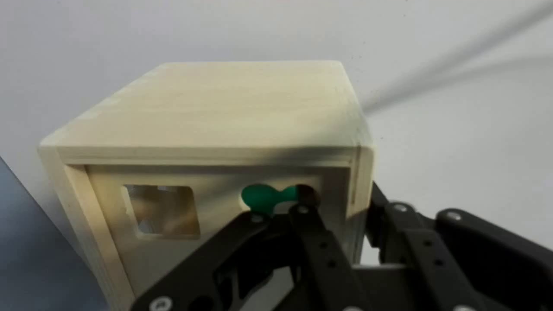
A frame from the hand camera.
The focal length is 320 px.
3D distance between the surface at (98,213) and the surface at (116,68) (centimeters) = 20.6
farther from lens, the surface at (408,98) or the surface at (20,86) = surface at (20,86)
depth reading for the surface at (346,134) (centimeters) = 13.3
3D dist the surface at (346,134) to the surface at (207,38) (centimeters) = 20.3
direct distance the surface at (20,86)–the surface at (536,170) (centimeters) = 51.3
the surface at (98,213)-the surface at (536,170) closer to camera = surface at (98,213)
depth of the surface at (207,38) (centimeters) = 28.5
